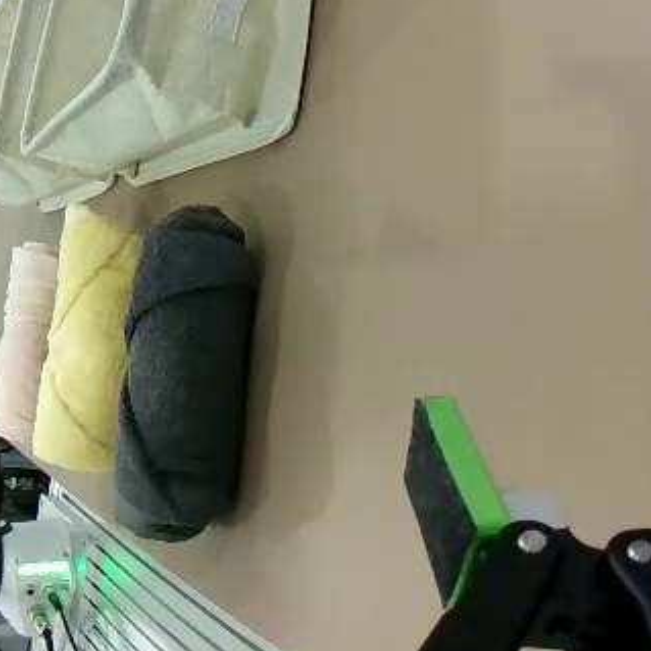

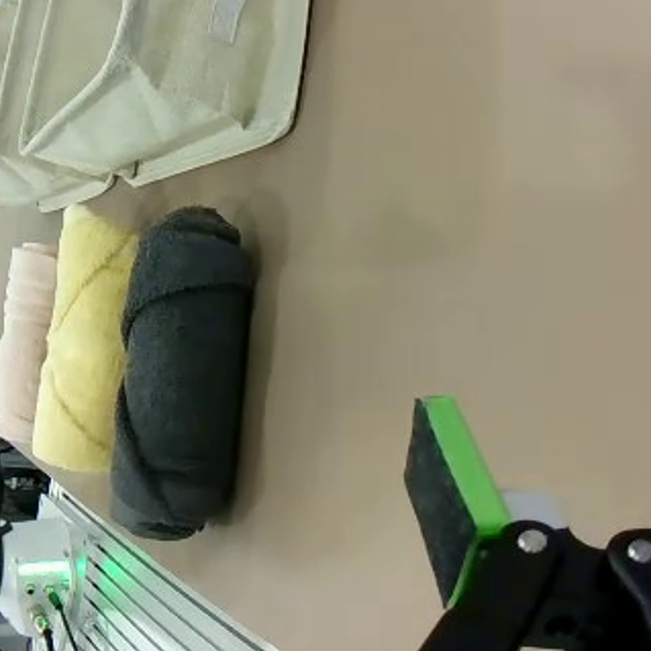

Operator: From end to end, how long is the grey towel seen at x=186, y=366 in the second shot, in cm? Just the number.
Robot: 21.7
